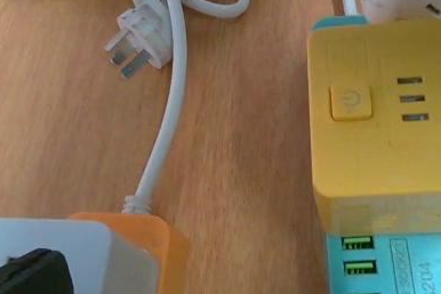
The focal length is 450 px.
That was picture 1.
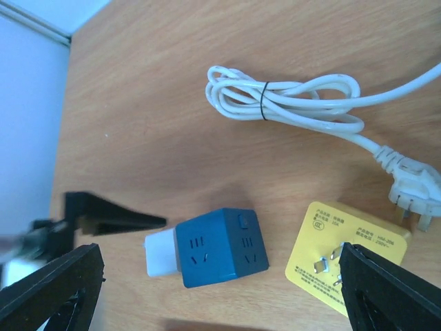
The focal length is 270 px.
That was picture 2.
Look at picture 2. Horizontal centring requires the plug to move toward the left.
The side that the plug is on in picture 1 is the left.
